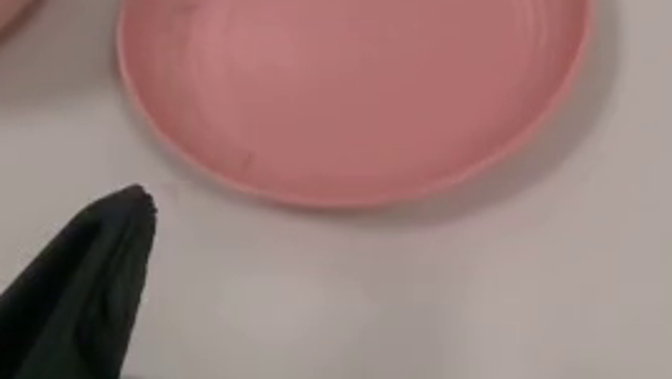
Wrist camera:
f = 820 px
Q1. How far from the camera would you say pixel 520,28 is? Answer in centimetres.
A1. 27.4 cm.

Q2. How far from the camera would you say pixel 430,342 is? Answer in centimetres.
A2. 23.3 cm.

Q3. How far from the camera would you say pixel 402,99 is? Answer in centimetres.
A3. 27.2 cm.

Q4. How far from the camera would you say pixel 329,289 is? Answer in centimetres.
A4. 24.5 cm.

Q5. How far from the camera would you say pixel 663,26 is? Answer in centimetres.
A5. 26.9 cm.

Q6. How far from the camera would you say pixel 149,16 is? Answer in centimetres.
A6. 30.5 cm.

